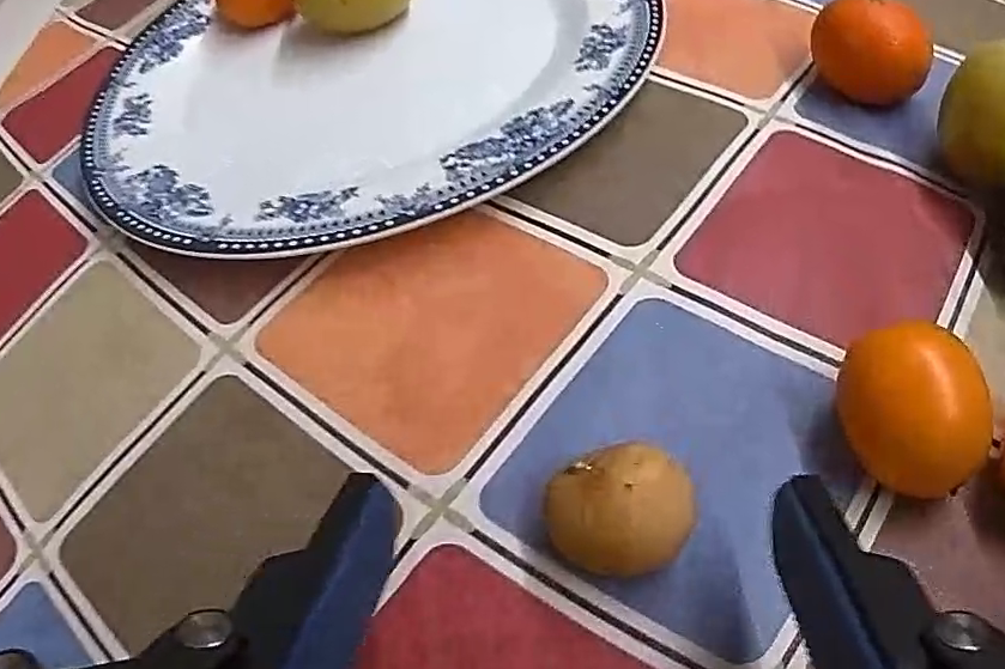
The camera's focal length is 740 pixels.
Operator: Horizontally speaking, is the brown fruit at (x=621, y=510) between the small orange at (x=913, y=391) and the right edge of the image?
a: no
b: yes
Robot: a
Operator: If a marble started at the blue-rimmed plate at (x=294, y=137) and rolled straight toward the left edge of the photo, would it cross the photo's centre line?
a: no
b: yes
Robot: a
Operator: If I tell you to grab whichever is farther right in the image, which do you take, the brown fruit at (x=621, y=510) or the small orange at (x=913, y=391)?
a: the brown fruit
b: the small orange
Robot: b
